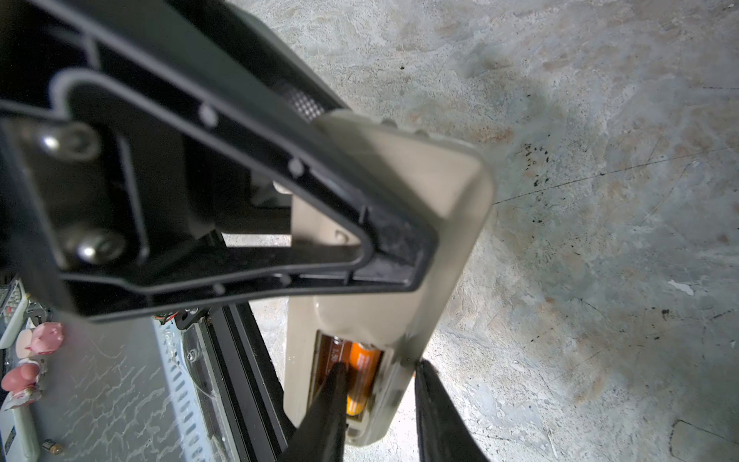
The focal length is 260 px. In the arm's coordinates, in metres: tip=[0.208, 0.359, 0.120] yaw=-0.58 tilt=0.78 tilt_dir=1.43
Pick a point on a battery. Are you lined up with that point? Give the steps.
Battery: pixel (359, 372)
Where the gripper would land if lowered straight down: (377, 375)
Gap right in the image ≈ -0.003 m
Gap up in the image ≈ 0.003 m
Image right, in the arm's axes = (cos(yaw), sin(yaw)) = (cos(-0.58), sin(-0.58)) = (0.836, -0.548)
Image up, in the arm's axes = (-sin(yaw), cos(yaw)) = (0.548, 0.836)
Move = gap right * image right + gap up * image up = -0.003 * (0.836, -0.548) + 0.003 * (0.548, 0.836) = (-0.001, 0.004) m
New position = tip + move = (0.208, 0.359) + (-0.001, 0.004) = (0.207, 0.363) m
Length of the move = sqrt((-0.001)^2 + 0.004^2) = 0.004 m
Lined up (within 0.02 m)? 0.004 < 0.02, so yes
